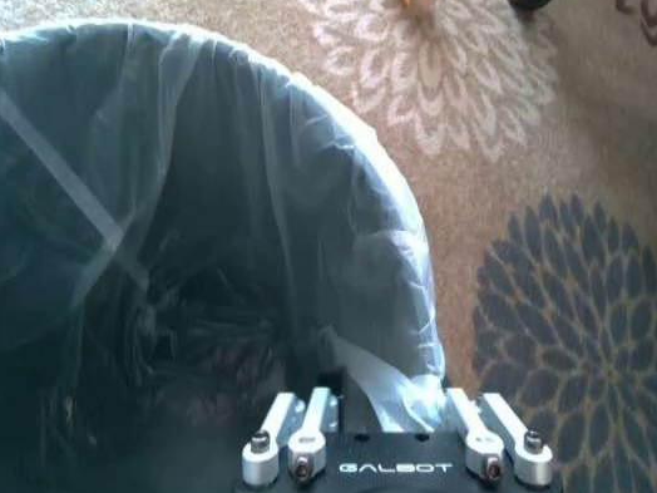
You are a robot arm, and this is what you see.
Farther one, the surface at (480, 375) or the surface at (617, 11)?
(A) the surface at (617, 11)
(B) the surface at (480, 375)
A
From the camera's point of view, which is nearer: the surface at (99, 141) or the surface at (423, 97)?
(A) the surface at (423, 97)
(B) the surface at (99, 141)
B
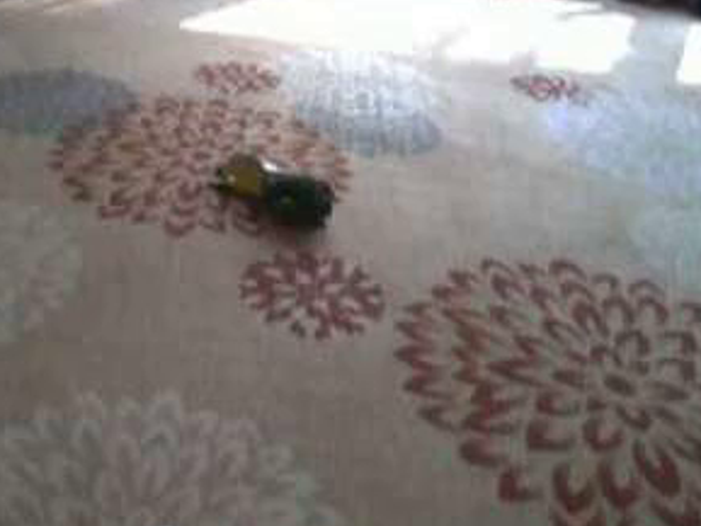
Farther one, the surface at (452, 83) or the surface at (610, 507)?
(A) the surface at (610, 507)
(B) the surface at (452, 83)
B
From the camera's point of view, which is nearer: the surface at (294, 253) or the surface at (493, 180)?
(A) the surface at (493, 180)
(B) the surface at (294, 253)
B
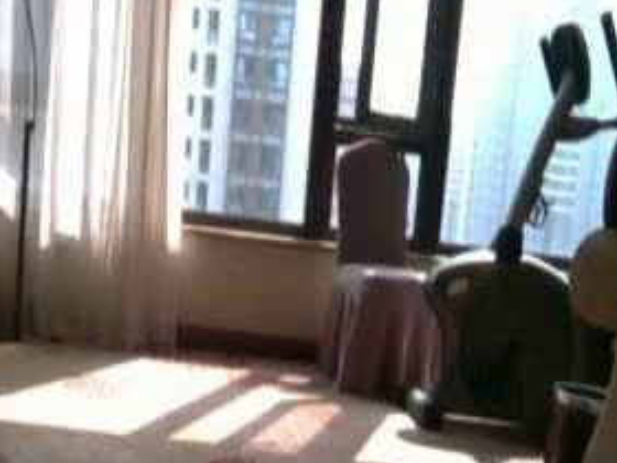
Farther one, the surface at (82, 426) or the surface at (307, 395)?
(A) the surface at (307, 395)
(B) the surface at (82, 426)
A
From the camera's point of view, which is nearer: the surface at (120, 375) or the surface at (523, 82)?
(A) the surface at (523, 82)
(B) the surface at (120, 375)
B
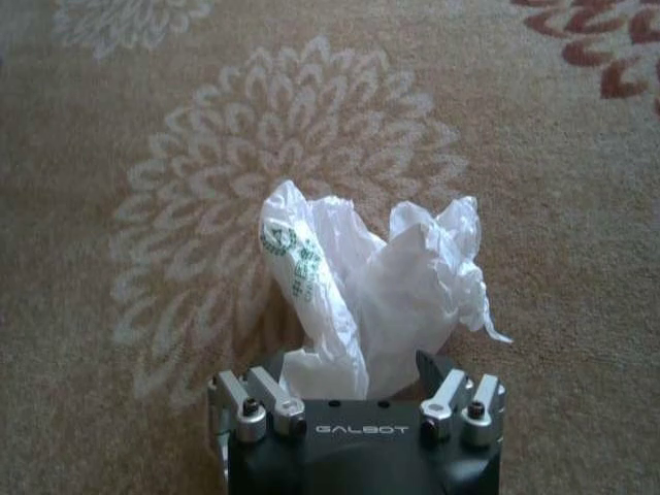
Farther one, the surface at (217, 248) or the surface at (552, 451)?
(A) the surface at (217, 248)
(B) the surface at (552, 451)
A
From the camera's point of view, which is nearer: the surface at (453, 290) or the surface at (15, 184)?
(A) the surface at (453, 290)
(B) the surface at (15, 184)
A
